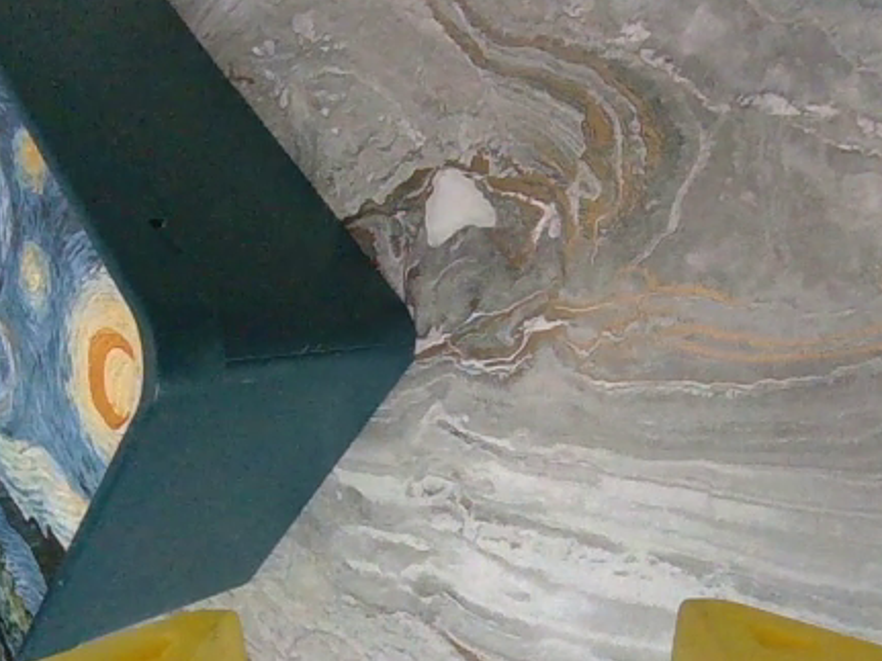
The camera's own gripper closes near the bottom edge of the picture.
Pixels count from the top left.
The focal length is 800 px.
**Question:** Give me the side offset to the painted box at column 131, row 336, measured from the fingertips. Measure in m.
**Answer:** Left 0.060 m

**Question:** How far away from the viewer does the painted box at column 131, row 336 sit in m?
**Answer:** About 0.148 m

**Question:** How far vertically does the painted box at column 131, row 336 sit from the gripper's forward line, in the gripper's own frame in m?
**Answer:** Up 0.010 m

